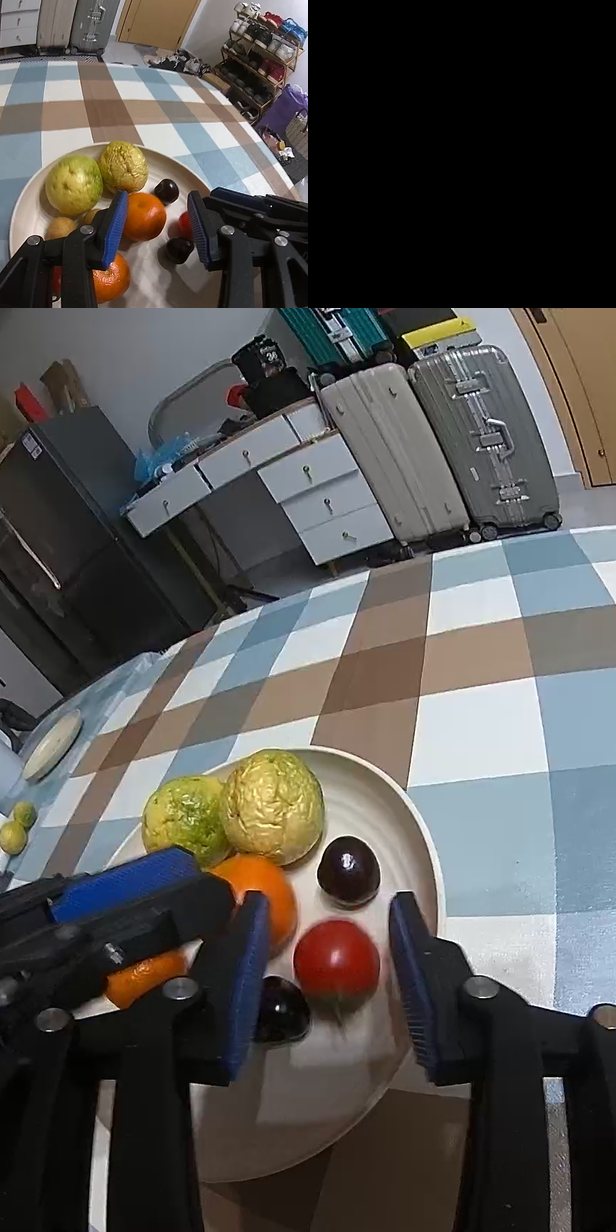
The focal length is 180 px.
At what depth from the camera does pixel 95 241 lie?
76 mm

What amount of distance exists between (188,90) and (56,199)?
37.2 cm

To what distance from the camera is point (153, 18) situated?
1.80m

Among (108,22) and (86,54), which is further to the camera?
(86,54)

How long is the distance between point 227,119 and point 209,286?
335mm

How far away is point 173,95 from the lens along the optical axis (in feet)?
1.19

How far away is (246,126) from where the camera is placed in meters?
0.40

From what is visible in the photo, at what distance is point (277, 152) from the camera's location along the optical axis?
69.9 cm

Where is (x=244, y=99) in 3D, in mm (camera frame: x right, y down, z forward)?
(818, -492, 1475)

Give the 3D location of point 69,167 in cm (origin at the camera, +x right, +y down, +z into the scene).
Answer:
(-6.3, 1.0, 12.7)

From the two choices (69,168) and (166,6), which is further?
(166,6)

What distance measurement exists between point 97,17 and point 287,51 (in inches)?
60.43

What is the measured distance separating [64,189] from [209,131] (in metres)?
0.27

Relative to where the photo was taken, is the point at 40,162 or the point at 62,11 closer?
the point at 40,162

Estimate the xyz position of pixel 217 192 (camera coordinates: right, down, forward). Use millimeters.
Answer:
(60, 37, 165)

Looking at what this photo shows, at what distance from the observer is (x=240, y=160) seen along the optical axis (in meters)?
0.29

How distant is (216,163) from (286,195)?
17.2cm

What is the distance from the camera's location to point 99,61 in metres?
1.36

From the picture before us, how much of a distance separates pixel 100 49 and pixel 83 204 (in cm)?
167.4

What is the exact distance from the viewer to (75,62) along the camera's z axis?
33.4cm

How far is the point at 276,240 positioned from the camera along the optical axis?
62 mm

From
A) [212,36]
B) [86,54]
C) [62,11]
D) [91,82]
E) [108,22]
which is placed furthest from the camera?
[212,36]

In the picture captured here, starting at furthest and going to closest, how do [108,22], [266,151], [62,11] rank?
[108,22]
[62,11]
[266,151]
